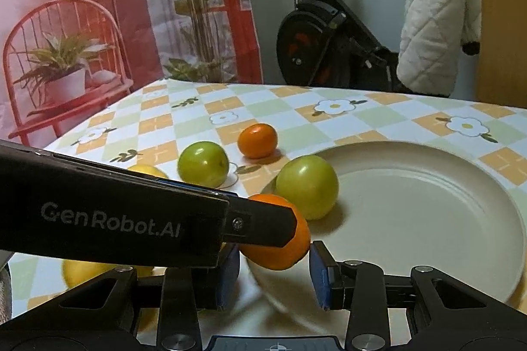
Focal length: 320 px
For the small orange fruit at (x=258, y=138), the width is 1.7 in.
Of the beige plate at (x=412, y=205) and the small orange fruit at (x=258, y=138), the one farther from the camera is the small orange fruit.
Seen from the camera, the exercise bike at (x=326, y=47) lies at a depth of 47.1 in.
